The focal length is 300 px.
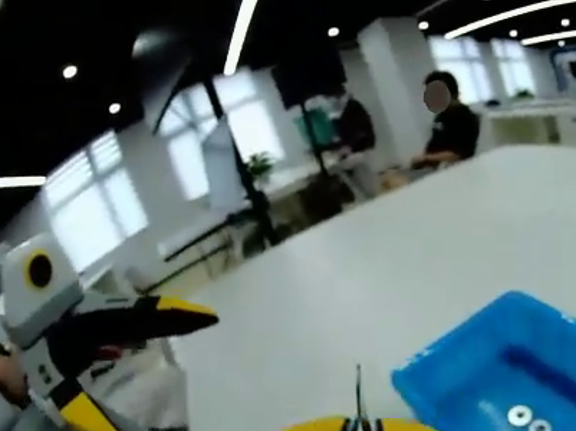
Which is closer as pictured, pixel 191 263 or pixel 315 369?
pixel 315 369

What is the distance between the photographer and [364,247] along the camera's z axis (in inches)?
20.54

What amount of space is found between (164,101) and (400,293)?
0.835 m

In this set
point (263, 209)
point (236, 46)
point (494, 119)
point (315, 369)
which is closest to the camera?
point (315, 369)

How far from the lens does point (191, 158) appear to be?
3.883 meters

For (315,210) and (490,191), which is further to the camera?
(315,210)

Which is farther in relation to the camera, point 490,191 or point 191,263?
point 191,263

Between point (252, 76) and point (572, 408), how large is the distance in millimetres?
4472

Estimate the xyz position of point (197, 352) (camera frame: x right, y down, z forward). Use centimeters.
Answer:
(-14.4, 19.5, 41.0)

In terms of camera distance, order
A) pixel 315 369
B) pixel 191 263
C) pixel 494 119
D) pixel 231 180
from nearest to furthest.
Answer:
pixel 315 369
pixel 231 180
pixel 494 119
pixel 191 263

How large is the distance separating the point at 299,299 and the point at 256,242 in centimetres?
175.1

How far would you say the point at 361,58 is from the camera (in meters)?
4.134

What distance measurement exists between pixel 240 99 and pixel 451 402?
14.006ft

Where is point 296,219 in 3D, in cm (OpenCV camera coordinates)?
(8.0, 3.4, 286.9)

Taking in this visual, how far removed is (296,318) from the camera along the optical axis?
38.8 cm

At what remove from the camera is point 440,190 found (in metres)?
0.673

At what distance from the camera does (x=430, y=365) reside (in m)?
0.168

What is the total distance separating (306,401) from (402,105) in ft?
12.604

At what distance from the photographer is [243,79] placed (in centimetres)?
397.1

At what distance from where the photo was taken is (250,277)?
61.6 centimetres

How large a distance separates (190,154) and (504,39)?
6008mm

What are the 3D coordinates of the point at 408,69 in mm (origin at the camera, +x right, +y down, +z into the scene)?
(1357, -1874, 3265)

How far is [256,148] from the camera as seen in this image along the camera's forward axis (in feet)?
13.355
